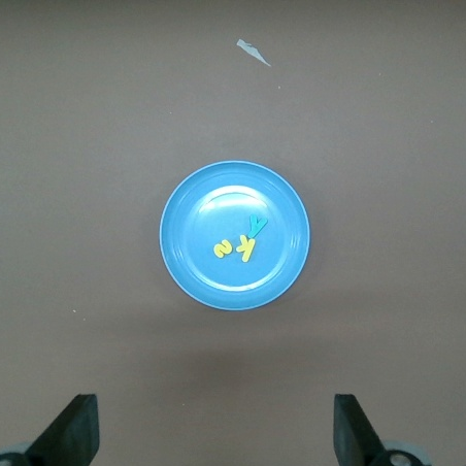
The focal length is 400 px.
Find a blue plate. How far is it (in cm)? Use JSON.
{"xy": [235, 229], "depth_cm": 54.3}
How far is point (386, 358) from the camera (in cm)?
56.8
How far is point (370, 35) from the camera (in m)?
0.531
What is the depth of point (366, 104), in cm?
53.9
